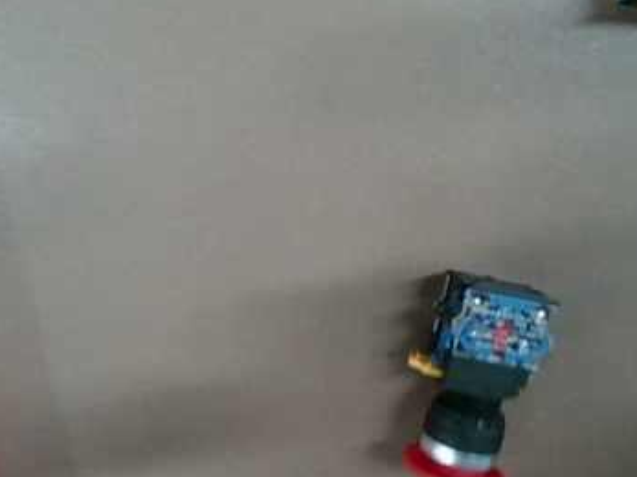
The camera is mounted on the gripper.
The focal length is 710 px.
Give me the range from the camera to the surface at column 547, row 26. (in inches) 9.8 in.
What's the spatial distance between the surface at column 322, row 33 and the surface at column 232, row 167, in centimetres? 5.5 cm.
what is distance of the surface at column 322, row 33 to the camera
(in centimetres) 24.5 cm.
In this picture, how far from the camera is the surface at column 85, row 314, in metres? 0.258 m.
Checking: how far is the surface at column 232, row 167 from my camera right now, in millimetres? 252 mm.
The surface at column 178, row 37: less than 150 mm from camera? No.
